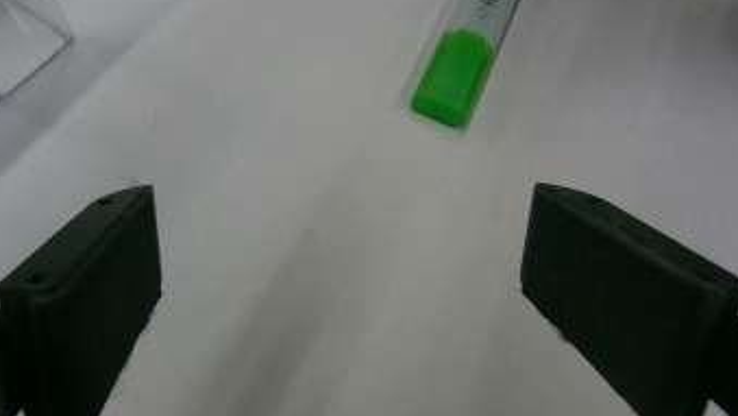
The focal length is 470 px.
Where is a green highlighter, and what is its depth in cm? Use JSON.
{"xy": [447, 94], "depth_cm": 19.0}
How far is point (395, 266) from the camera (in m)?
0.169
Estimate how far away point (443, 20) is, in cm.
22.9
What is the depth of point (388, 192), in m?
0.183
